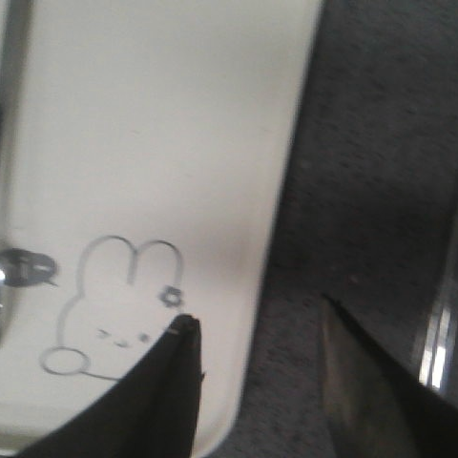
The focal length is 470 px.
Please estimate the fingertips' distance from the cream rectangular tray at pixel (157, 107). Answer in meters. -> 0.147
